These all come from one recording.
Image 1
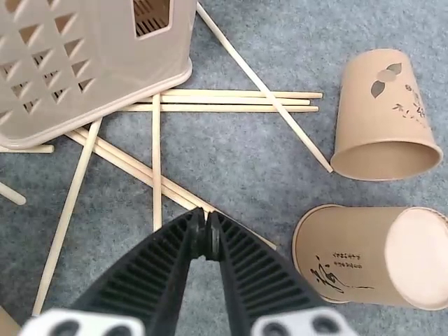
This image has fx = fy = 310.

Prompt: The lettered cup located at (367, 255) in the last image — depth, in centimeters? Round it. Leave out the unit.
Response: 17

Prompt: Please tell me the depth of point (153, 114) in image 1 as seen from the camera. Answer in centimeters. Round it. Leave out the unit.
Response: 24

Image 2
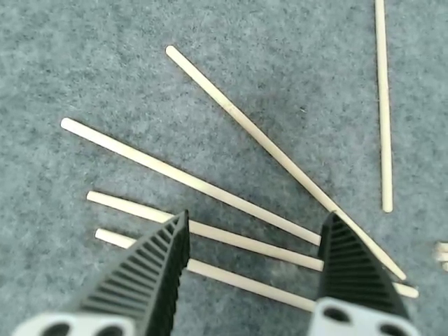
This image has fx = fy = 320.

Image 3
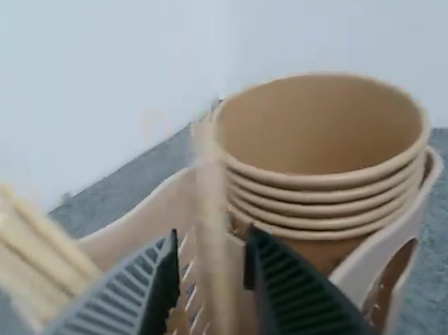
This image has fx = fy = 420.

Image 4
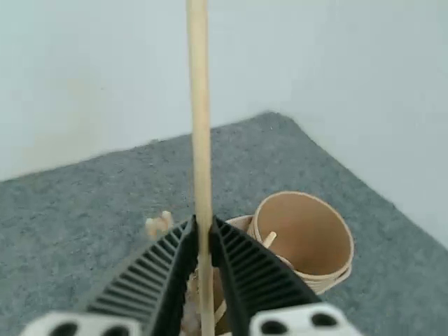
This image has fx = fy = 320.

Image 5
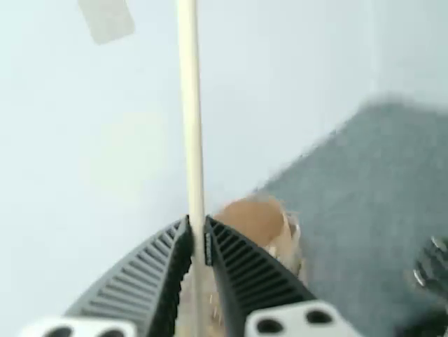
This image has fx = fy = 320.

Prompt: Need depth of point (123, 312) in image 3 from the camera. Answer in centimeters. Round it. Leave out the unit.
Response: 9

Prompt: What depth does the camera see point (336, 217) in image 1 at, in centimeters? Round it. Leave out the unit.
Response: 21

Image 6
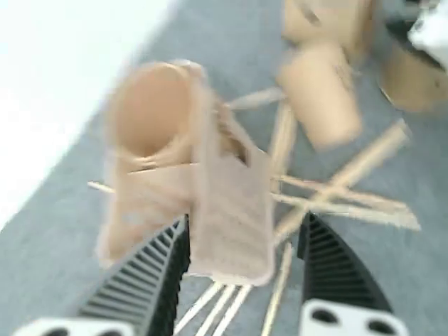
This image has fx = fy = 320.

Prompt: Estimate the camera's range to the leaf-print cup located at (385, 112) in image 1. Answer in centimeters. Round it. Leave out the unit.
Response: 22

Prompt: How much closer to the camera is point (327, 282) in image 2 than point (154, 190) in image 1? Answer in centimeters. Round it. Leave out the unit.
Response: 13

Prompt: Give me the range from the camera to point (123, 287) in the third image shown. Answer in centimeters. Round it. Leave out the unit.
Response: 10

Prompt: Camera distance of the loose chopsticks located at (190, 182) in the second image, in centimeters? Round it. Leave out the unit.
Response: 15

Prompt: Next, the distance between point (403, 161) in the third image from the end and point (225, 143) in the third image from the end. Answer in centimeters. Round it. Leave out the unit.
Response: 33

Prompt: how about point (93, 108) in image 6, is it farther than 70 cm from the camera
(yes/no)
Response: No.

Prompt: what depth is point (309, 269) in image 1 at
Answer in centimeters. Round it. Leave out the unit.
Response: 22

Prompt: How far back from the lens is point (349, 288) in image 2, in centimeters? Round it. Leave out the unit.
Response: 9

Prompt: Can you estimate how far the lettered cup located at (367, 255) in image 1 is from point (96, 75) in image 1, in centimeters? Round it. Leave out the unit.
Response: 19

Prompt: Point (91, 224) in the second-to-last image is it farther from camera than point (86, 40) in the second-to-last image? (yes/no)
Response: Yes.

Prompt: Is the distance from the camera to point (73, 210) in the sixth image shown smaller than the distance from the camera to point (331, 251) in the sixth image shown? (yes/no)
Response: No.

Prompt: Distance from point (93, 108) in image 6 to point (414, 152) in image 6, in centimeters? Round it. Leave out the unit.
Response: 43

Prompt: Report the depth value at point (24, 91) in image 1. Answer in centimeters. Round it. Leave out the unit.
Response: 16

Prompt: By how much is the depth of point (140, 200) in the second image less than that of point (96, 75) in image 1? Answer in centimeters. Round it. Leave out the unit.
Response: 4

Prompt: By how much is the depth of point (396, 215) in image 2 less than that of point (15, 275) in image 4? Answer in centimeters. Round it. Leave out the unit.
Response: 14

